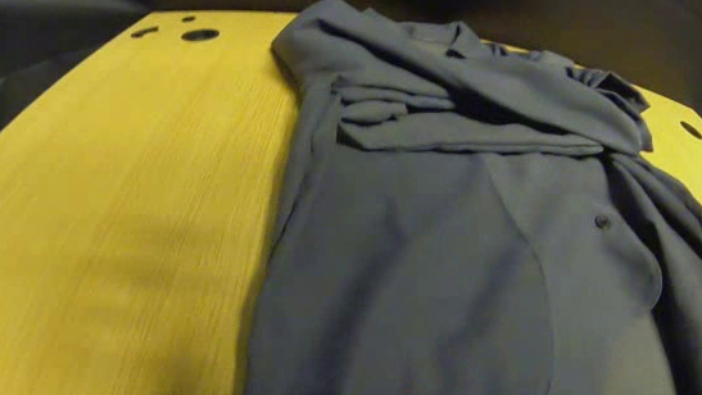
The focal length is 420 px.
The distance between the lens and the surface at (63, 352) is 6.8 in.
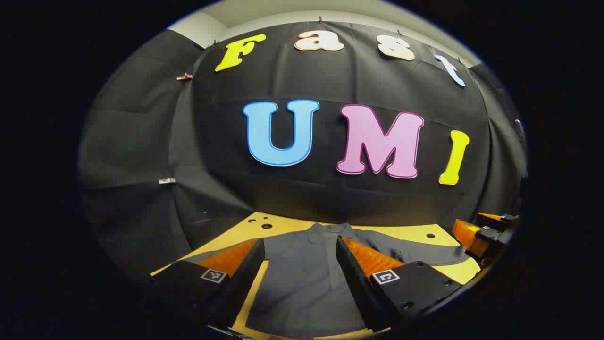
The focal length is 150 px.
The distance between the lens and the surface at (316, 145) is 23.4 in.
